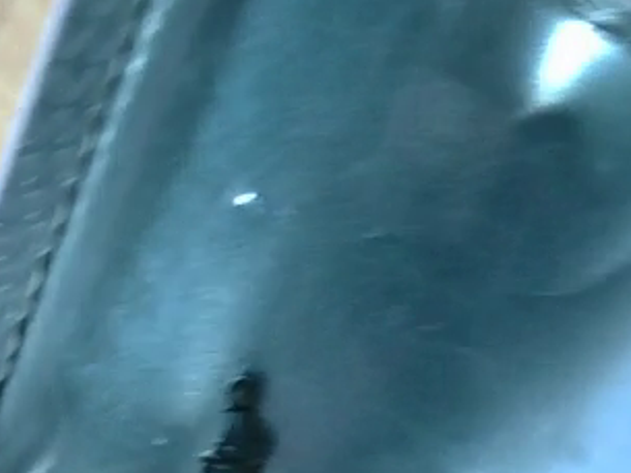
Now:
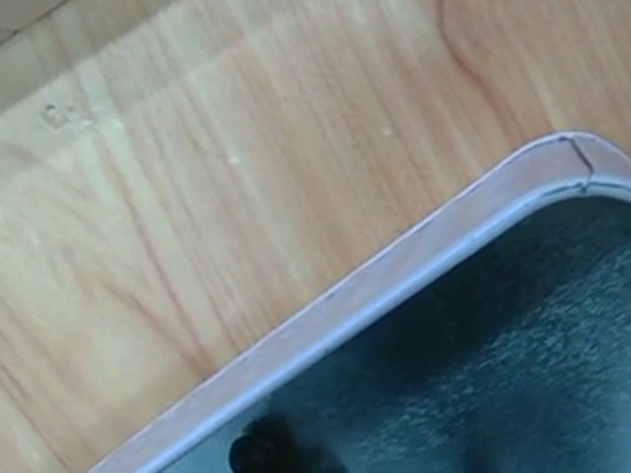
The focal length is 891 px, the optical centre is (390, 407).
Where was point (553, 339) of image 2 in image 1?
moved
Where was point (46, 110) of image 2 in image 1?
out of view
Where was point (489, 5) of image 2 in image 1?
out of view
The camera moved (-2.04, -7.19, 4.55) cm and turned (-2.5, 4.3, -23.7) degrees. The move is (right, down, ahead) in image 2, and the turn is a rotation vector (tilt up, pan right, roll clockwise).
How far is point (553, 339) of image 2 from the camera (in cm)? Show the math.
In image 1: it moved, so can't triangulate
Depth by eye ≈ 13.9 cm
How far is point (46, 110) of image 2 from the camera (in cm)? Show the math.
In image 1: out of view, so can't triangulate
Depth by eye ≈ 14.1 cm
